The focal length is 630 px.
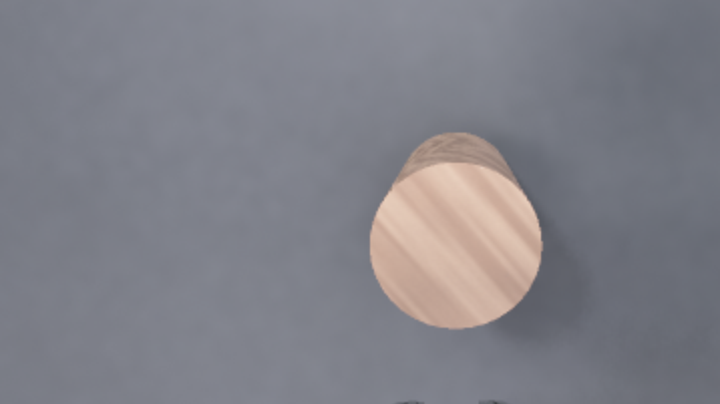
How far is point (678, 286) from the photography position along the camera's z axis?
20.5 cm

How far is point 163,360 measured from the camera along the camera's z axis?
9.39 inches

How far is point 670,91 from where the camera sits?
0.634 ft

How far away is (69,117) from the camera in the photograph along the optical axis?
22.6 centimetres

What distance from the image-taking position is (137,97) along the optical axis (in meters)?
0.221

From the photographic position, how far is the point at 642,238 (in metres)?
0.203

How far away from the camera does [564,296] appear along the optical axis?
0.212 meters

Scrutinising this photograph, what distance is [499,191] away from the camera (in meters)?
0.132

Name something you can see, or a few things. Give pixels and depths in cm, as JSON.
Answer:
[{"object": "cylinder", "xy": [455, 234], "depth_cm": 13.5}]
